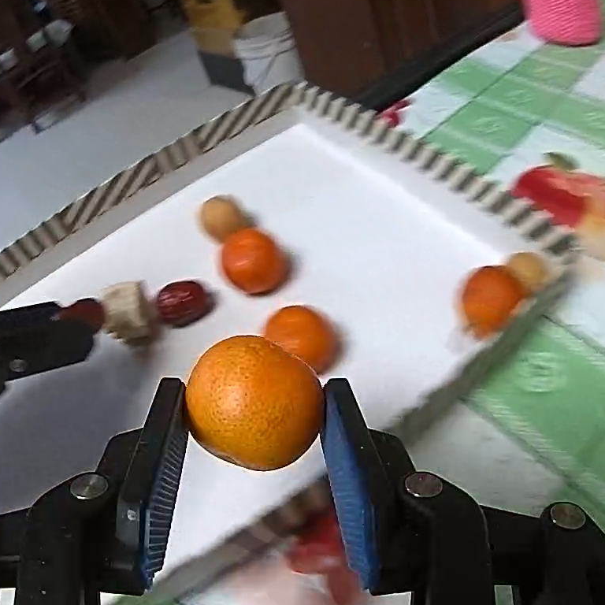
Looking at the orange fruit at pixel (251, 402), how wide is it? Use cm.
Probably around 3.4 cm.

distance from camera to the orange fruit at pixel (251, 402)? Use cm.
The camera is 10.6 cm from the orange fruit at pixel (251, 402).

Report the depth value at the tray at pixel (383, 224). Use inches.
Depth: 10.0 in.

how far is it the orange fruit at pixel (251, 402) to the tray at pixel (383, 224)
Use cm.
It comes to 17.5 cm.

